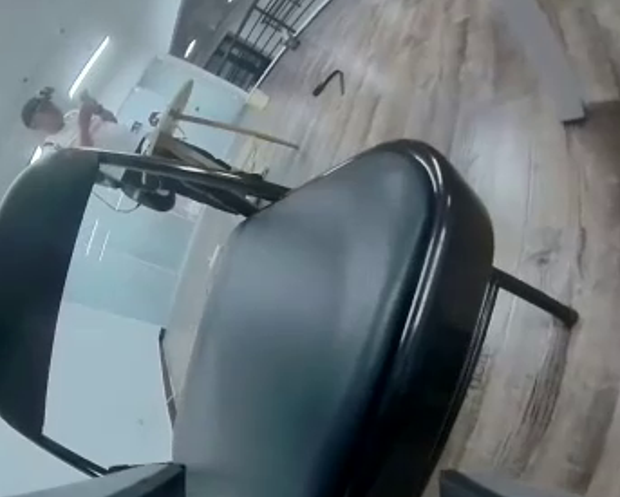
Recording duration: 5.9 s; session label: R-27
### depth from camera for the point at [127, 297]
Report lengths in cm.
443.0cm.

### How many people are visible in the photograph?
One person

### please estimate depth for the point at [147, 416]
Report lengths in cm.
169.6cm.

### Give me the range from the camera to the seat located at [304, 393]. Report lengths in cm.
11.0cm.

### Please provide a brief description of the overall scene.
The photograph shows a tilted view of an indoor room, with a glossy black padded chair dominating the foreground. The floor has a wood-grain appearance, and a person wearing a light-coloured top is visible in the background near pale walls.

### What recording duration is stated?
The stated recording duration is 5.9 s.

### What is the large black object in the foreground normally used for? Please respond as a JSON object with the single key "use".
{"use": "sitting on"}

